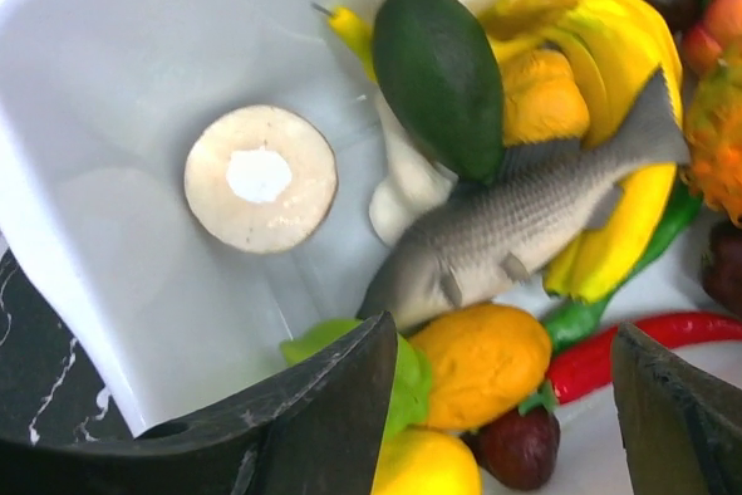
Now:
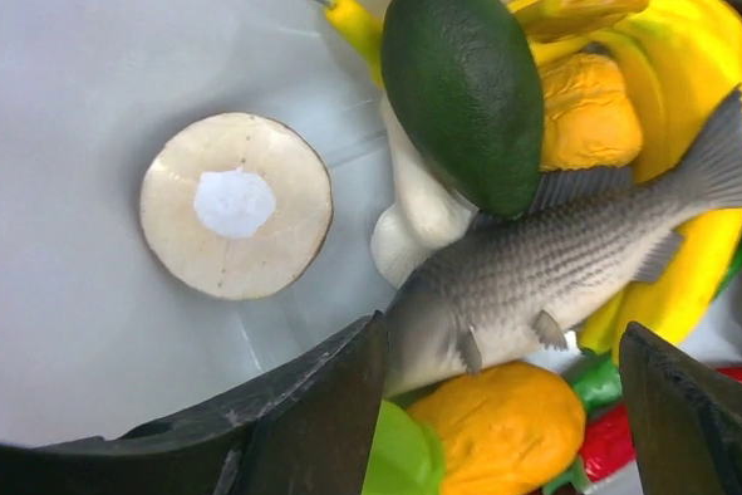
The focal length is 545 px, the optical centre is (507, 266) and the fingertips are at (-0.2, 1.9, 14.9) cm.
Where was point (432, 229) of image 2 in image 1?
[418, 193]
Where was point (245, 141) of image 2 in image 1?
[266, 127]
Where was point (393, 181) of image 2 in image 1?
[386, 159]
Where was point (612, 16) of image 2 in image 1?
[552, 14]
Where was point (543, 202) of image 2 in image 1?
[509, 169]
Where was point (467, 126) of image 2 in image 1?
[439, 101]
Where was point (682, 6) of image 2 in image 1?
[610, 5]
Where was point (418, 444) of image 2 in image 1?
[411, 358]
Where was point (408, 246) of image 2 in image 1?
[399, 210]
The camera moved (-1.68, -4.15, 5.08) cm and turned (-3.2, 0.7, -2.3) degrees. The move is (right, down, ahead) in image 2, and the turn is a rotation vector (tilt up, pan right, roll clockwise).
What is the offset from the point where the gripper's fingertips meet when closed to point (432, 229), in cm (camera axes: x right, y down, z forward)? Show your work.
In image 1: (418, 193)
Lens distortion: small
Corrected for the turn = (418, 193) rotated by (3.2, -0.7, 2.3) degrees = (414, 158)
Shift in y = 158 − 229 = -71 px
Pixels from centre = 158 − 266 = -108 px
Depth = (focal length × move down − pixels from centre × move ahead) ÷ shift = (545 × (-4.15) − (-108) × 5.08) ÷ (-71) = (-2261.75 − (-548.64)) ÷ (-71) = -1713.11 ÷ (-71) = 24.1 cm
Right of the camera = (x − centre x) × depth ÷ focal length = (432 − 507) × 24.1 ÷ 545 = -3.3 cm
Down from the camera = (y − centre y) × depth ÷ focal length = (229 − 266) × 24.1 ÷ 545 = -1.6 cm
Offset = (right, down, depth) − fingertips = (-3.3, -1.6, 24.1) − (-0.2, 1.9, 14.9) = (-3.1, -3.5, 9.2) cm
Between the fingers? no
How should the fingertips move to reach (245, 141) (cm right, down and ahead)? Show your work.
In image 1: (266, 127)
Lens distortion: small
Corrected for the turn = (266, 127) rotated by (3.2, -0.7, 2.3) degrees = (260, 83)
Shift in y = 83 − 141 = -58 px
Pixels from centre = 83 − 266 = -183 px
Depth = (focal length × move down − pixels from centre × move ahead) ÷ shift = (545 × (-4.15) − (-183) × 5.08) ÷ (-58) = (-2261.75 − (-929.64)) ÷ (-58) = -1332.11 ÷ (-58) = 23.0 cm
Right of the camera = (x − centre x) × depth ÷ focal length = (245 − 507) × 23.0 ÷ 545 = -11.1 cm
Down from the camera = (y − centre y) × depth ÷ focal length = (141 − 266) × 23.0 ÷ 545 = -5.3 cm
Offset = (right, down, depth) − fingertips = (-11.1, -5.3, 23.0) − (-0.2, 1.9, 14.9) = (-10.9, -7.2, 8.1) cm
Between the fingers? no
